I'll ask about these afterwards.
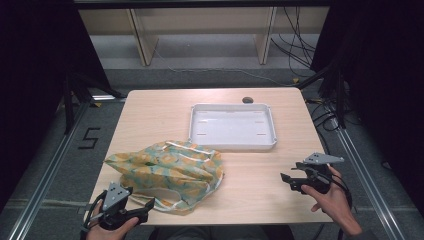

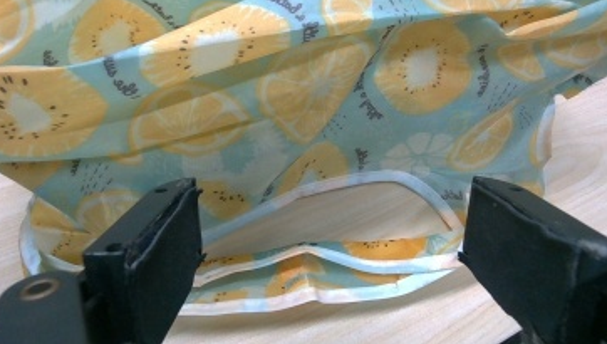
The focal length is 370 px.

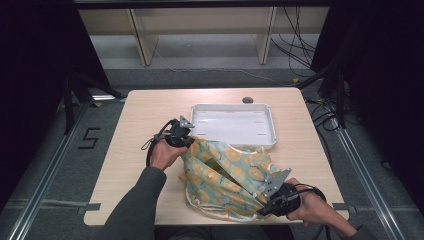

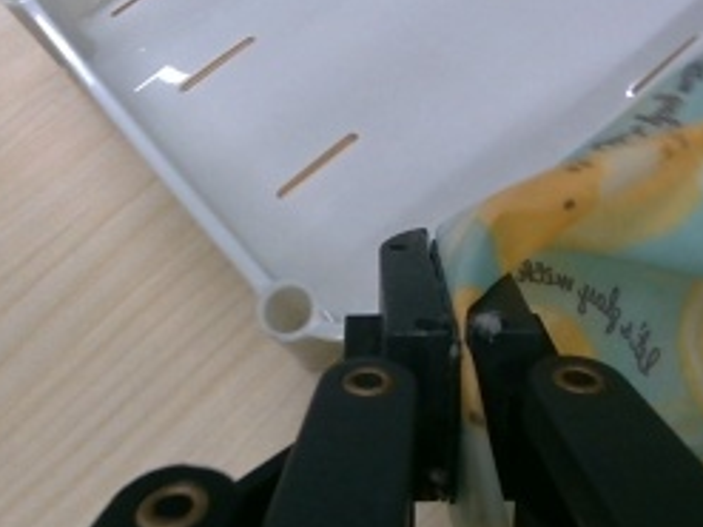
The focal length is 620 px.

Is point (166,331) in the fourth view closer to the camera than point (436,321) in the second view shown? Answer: No
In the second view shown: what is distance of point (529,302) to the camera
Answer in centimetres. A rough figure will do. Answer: 8
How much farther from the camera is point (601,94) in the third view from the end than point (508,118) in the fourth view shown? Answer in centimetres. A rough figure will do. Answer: 7
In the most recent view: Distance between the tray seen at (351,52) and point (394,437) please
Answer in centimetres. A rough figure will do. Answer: 19
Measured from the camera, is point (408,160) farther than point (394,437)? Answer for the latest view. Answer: Yes
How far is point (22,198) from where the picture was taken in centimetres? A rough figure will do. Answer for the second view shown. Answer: 19
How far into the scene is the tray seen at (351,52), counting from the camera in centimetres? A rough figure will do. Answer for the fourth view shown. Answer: 23
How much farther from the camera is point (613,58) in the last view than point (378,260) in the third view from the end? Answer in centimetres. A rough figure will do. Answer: 3
